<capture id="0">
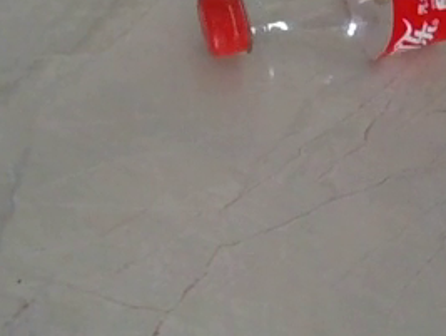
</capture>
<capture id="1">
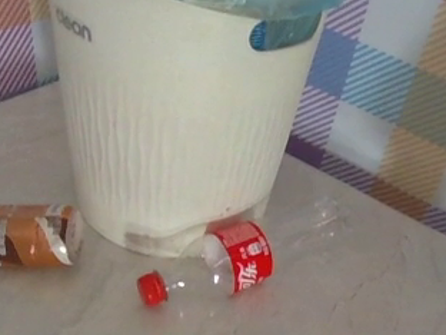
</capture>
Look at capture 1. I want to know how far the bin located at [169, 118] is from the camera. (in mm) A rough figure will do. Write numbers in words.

Four hundred ninety-three millimetres.

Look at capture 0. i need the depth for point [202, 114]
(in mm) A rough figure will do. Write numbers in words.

Three hundred eighteen millimetres.

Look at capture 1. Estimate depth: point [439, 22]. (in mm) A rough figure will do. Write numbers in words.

Six hundred seventy-seven millimetres.

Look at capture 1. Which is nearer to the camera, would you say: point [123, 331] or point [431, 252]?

Point [123, 331].

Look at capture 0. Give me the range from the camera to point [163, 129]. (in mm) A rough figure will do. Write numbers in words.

Three hundred fourteen millimetres.

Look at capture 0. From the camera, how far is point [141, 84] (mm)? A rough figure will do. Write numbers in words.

Three hundred twenty millimetres.

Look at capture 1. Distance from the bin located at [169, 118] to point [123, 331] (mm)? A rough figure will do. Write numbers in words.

One hundred ninety-eight millimetres.

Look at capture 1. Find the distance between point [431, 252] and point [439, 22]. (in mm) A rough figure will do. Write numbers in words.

Two hundred eighty-two millimetres.

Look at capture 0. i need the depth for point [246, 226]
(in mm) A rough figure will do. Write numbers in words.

Three hundred four millimetres.

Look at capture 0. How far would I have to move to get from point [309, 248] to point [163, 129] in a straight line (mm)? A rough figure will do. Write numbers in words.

Eighty-eight millimetres.

